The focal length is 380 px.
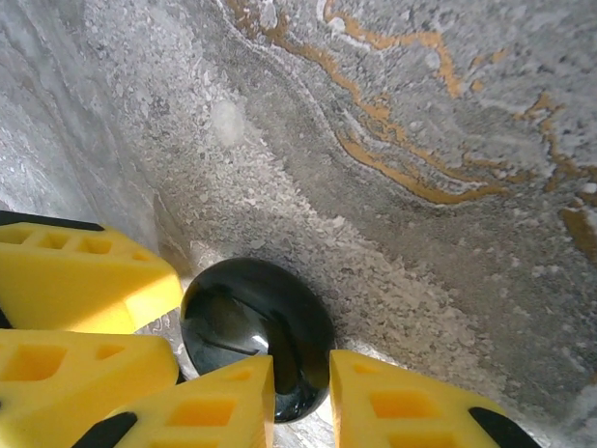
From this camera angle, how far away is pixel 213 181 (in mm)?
111

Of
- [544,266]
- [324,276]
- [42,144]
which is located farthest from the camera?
[42,144]

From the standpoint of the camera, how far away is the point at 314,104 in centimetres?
8.3

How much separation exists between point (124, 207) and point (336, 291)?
95 mm

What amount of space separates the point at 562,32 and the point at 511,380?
0.218 ft

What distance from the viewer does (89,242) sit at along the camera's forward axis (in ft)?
0.420

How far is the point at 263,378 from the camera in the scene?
0.249 ft

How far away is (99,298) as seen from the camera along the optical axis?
12.0cm

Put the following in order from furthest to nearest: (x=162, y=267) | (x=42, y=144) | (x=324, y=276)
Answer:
(x=42, y=144)
(x=162, y=267)
(x=324, y=276)

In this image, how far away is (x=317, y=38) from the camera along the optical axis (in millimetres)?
77

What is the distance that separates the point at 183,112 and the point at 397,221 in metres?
0.068

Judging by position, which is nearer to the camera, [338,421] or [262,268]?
[338,421]

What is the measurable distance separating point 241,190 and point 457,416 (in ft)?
0.242

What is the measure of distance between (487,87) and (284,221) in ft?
0.184

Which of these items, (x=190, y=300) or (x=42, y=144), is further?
(x=42, y=144)

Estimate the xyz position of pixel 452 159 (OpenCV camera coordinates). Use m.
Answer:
(0.029, -0.012, 0.070)

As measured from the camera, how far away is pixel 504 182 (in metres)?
0.067

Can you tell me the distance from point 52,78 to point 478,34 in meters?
0.151

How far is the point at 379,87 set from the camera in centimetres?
7.3

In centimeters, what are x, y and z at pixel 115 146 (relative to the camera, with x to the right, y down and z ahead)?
(-6.6, -2.8, 13.5)

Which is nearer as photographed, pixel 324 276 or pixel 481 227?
pixel 481 227

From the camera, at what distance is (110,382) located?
0.083 meters

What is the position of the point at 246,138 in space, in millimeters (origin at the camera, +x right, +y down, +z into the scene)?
(-13, -22, 98)
